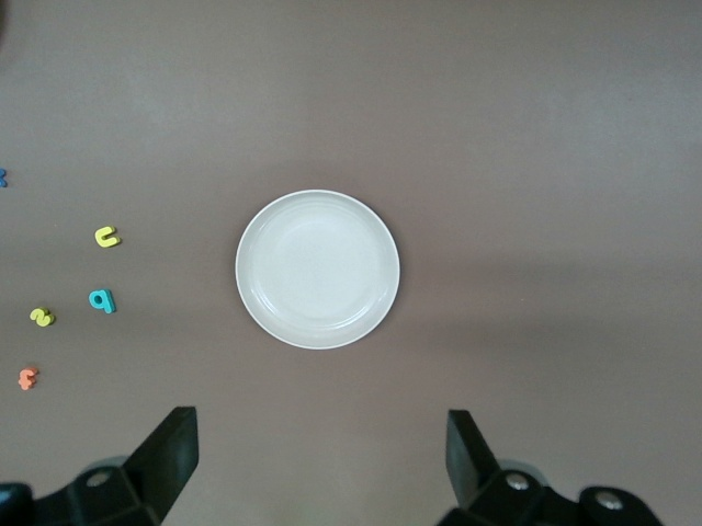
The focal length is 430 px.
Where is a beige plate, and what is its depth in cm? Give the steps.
Position in the image: (316, 271)
Edges: (235, 269), (399, 269)
Size in pixels = 399 − 235 = 164 px
Physical size ≈ 20.0 cm
Depth = focal length × physical size / size in pixels = 430 × 20.0 / 164 = 52.4 cm
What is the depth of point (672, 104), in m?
0.49
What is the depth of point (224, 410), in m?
0.58
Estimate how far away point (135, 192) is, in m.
0.52
